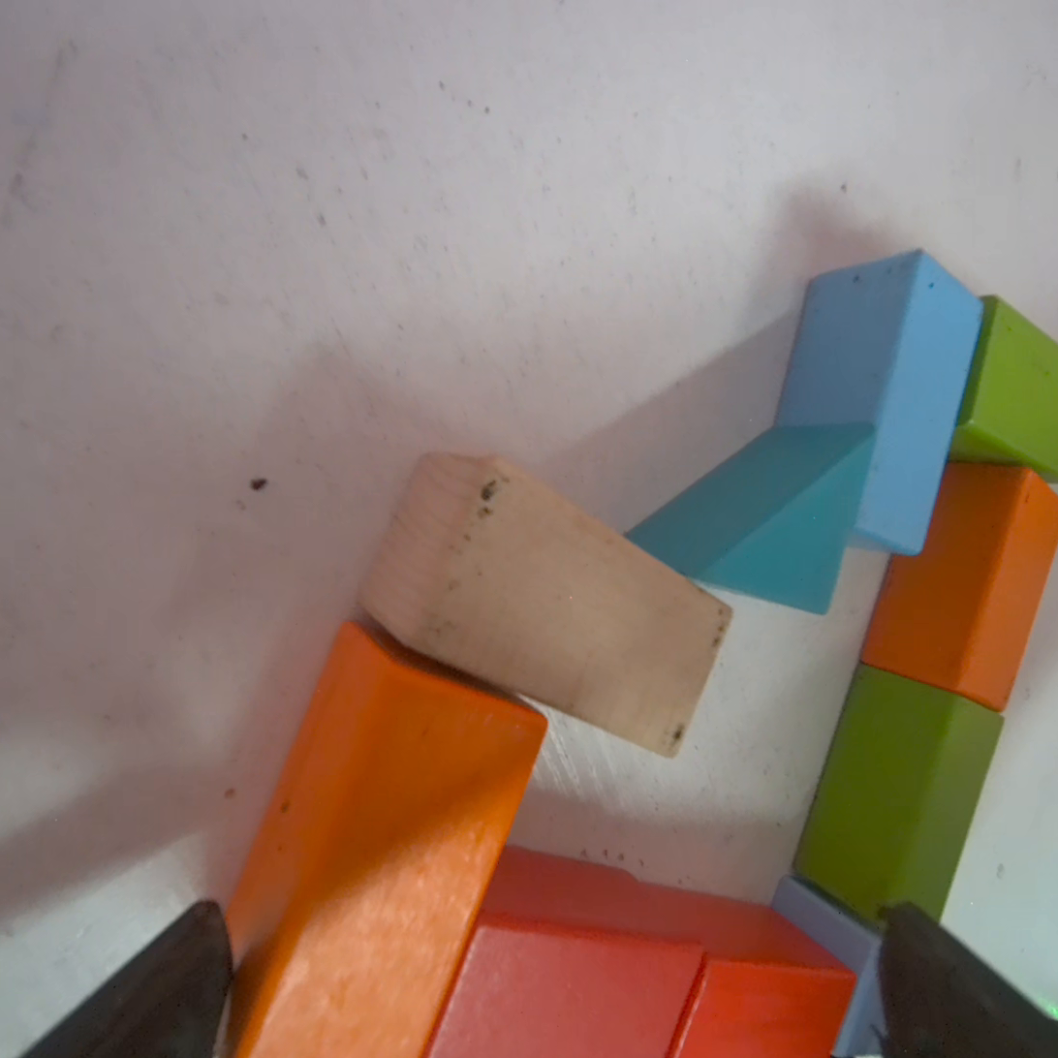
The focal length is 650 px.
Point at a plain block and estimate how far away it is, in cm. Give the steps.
Pixel: (506, 583)
Opposite edges: (510, 689), (589, 516)
Span in pixels = √((589 − 510)² + (689 − 516)²) = 190 px
True span ≈ 2.9 cm
Distance from the camera = focal length × true span / span in pixels = 650 × 2.9 / 190 = 9.9 cm
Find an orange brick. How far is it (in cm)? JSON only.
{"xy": [389, 817], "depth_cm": 9.4}
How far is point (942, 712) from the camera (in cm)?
17.3
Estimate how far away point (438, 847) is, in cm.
9.9
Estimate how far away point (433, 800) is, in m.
0.097
